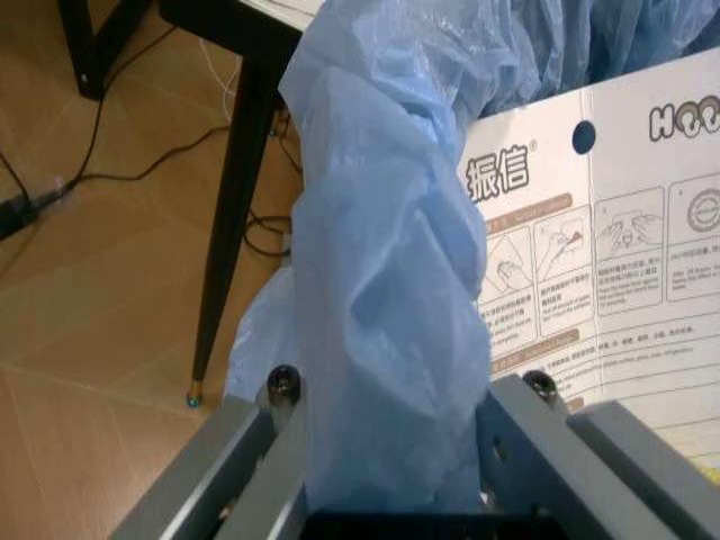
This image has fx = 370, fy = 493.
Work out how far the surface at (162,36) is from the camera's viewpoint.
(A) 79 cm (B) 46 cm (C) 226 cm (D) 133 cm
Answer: D
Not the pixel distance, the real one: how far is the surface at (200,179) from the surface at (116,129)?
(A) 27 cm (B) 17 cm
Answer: A
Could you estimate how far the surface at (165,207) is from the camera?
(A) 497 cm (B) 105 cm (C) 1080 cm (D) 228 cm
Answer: B
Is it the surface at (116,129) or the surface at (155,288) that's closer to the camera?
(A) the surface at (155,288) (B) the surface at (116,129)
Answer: A
